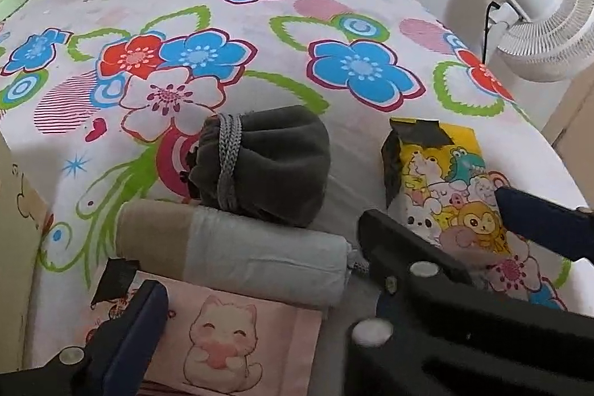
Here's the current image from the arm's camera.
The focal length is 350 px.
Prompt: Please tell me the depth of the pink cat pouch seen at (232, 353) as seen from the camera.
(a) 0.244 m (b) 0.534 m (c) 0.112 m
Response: (c)

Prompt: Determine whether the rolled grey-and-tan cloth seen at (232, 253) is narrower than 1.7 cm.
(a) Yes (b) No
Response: (b)

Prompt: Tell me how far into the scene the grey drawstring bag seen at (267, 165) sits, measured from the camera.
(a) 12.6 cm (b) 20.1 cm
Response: (a)

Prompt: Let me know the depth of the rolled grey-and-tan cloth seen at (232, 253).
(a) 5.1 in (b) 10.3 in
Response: (a)

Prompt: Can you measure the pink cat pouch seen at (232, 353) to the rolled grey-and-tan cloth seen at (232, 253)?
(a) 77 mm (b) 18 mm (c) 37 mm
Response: (c)

